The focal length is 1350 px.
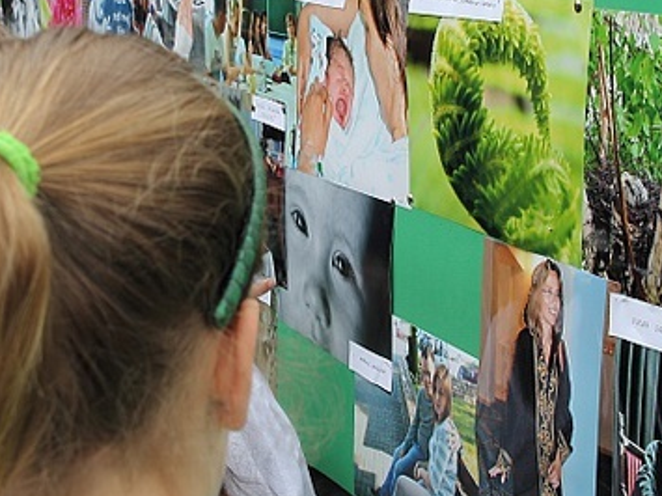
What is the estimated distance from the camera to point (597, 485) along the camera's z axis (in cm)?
183

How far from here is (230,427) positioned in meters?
0.94

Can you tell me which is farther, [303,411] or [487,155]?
[303,411]

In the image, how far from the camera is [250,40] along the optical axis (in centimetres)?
275

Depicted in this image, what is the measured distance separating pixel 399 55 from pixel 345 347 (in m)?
0.61

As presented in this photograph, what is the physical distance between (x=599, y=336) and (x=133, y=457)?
1.06 m

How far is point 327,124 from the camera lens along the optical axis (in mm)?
2499

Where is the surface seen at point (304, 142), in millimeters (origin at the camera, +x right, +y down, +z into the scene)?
(-51, -204, 2612)

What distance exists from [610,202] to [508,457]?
1.58 feet

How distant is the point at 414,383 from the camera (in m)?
2.30

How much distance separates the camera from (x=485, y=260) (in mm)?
2059

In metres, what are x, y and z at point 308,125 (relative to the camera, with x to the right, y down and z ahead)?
(-0.04, -0.23, 2.57)

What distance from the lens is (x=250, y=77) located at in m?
2.79

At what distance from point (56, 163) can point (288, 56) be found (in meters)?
1.86

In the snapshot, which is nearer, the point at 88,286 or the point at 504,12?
the point at 88,286

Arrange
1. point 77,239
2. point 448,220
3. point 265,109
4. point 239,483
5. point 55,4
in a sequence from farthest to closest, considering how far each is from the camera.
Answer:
point 55,4
point 265,109
point 448,220
point 239,483
point 77,239

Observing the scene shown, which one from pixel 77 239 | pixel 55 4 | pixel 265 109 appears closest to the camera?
pixel 77 239

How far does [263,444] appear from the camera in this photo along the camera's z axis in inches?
71.9

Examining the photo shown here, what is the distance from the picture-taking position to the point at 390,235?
7.65ft

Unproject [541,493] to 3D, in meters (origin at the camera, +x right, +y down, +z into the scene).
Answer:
(0.30, 0.35, 1.97)

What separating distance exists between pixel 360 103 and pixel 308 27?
0.23 m

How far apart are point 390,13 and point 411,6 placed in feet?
0.24
